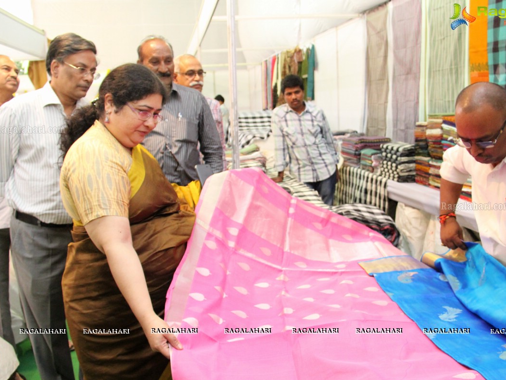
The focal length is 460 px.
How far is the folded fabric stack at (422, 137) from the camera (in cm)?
384.2
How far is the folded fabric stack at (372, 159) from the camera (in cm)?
448.0
